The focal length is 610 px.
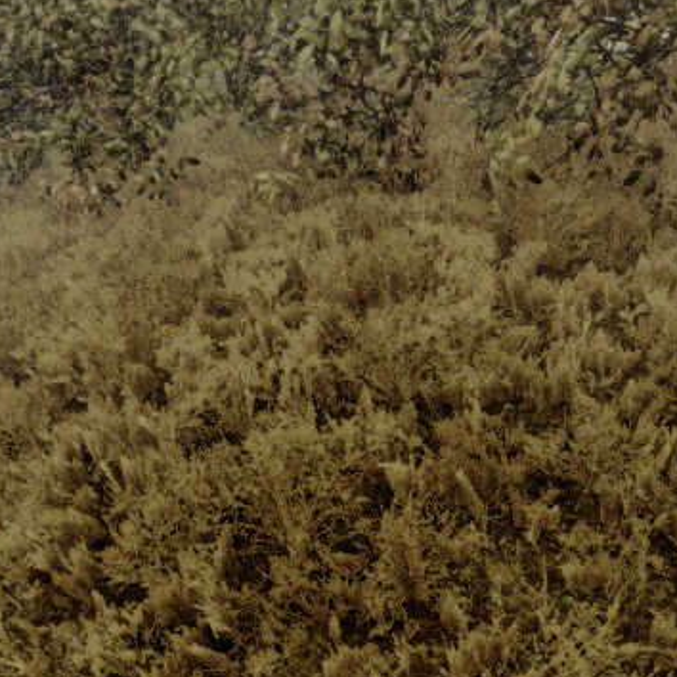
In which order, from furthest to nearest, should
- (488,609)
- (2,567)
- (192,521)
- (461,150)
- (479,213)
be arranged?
(461,150), (479,213), (2,567), (192,521), (488,609)

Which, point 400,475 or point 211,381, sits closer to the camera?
point 400,475

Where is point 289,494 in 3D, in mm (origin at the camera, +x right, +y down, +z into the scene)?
(-256, 818, 3114)

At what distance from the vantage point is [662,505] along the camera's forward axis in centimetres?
269

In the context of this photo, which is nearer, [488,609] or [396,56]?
[488,609]

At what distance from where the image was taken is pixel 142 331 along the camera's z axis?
4796mm

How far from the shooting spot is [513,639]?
2.59m

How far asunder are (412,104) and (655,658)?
453 centimetres

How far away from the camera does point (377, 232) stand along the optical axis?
564 centimetres

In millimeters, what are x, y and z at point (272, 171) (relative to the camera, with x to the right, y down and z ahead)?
(-736, -1807, 6853)

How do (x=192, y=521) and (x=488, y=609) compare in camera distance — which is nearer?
(x=488, y=609)

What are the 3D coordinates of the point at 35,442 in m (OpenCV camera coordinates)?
(-2.20, 0.77, 4.32)

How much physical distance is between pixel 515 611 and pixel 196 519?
5.53ft

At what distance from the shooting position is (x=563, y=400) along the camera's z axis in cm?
387

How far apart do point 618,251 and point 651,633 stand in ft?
9.99

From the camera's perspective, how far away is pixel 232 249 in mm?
6229

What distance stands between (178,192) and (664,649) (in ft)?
21.2

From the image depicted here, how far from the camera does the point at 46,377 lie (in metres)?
4.80

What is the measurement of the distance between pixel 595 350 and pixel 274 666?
270 cm

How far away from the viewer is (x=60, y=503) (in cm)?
389

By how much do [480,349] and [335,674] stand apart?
7.12 feet

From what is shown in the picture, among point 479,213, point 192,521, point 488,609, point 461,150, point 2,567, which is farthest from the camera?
point 461,150

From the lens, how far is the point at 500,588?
2.90m
